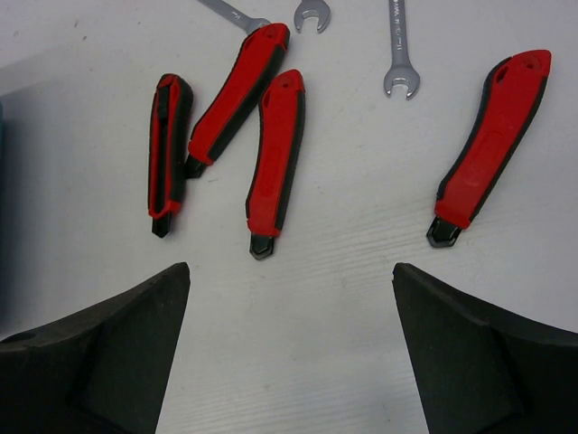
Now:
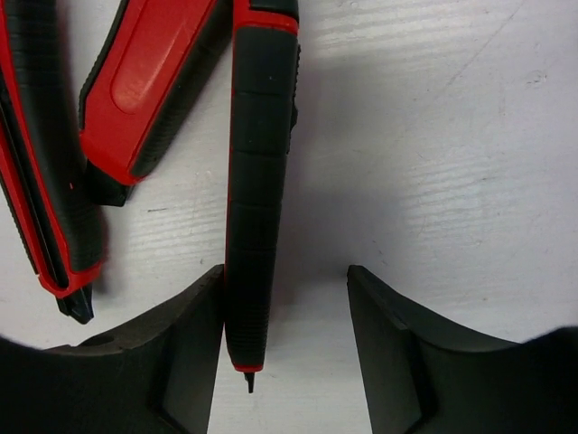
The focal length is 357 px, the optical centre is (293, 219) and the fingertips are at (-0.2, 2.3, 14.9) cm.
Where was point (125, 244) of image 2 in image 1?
[193, 201]
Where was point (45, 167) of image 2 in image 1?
[172, 153]
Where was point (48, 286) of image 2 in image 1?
[151, 213]
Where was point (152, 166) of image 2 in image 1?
[216, 157]
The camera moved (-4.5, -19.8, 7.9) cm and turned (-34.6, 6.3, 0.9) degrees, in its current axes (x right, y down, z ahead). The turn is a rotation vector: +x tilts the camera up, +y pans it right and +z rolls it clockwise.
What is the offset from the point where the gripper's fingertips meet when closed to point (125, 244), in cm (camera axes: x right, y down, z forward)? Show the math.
Same point in image 1: (193, 201)
Lens distortion: small
Corrected for the turn = (193, 201) rotated by (34.6, -6.3, -0.9) degrees = (112, -60)
Parallax in y = -60 - 244 = -304 px
Pixels from centre = -60 - 219 = -279 px
Depth = (focal length * move down - pixels from centre * move ahead) / parallax = (357 * (-19.8) - (-279) * 7.9) / (-304) = (-7068.6 - (-2204.1)) / (-304) = -4864.5 / (-304) = 16.0 cm
Right of the camera = (x - centre x) * depth / focal length = (125 - 293) * 16.0 / 357 = -7.5 cm
Down from the camera = (y - centre y) * depth / focal length = (244 - 219) * 16.0 / 357 = 1.1 cm
Offset = (right, down, depth) - fingertips = (-7.5, 1.1, 16.0) - (-0.2, 2.3, 14.9) = (-7.3, -1.2, 1.1) cm
If I closed now, would that point be between the fingertips? no
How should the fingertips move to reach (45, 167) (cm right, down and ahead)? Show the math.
Same point in image 1: (172, 153)
Lens distortion: small
Corrected for the turn = (172, 153) rotated by (34.6, -6.3, -0.9) degrees = (61, -150)
Parallax in y = -150 - 167 = -317 px
Pixels from centre = -150 - 219 = -369 px
Depth = (focal length * move down - pixels from centre * move ahead) / parallax = (357 * (-19.8) - (-369) * 7.9) / (-317) = (-7068.6 - (-2915.1)) / (-317) = -4153.5 / (-317) = 13.1 cm
Right of the camera = (x - centre x) * depth / focal length = (45 - 293) * 13.1 / 357 = -9.1 cm
Down from the camera = (y - centre y) * depth / focal length = (167 - 219) * 13.1 / 357 = -1.9 cm
Offset = (right, down, depth) - fingertips = (-9.1, -1.9, 13.1) - (-0.2, 2.3, 14.9) = (-8.9, -4.2, -1.8) cm
If I closed now, would that point be between the fingertips? no
